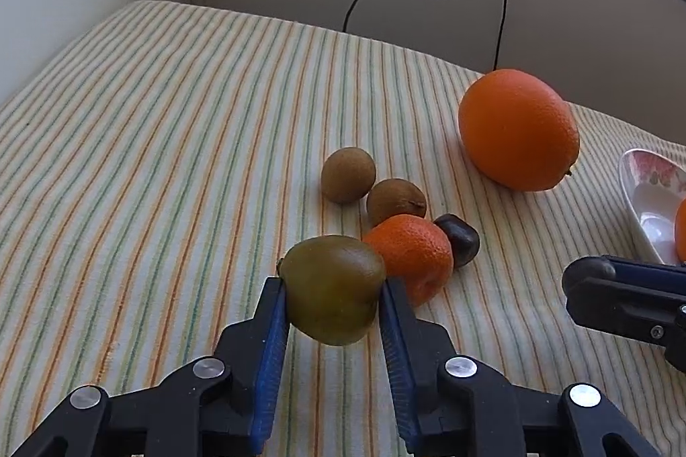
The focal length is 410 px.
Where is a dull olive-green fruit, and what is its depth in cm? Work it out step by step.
Pixel: (333, 275)
Edges: (314, 338), (340, 236)
Size in pixels = sqrt((340 - 314)**2 + (338 - 236)**2) = 105 px
Physical size ~ 3.1 cm
Distance = focal length * physical size / size in pixels = 410 * 3.1 / 105 = 12.1 cm
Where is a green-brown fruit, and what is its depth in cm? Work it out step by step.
Pixel: (348, 175)
Edges: (348, 147), (348, 202)
Size in pixels = 202 - 147 = 55 px
Physical size ~ 2.6 cm
Distance = focal length * physical size / size in pixels = 410 * 2.6 / 55 = 19.4 cm
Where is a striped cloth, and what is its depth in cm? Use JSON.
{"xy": [120, 214], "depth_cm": 15.7}
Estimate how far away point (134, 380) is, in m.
0.111
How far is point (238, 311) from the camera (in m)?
0.140
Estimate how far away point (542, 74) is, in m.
0.525
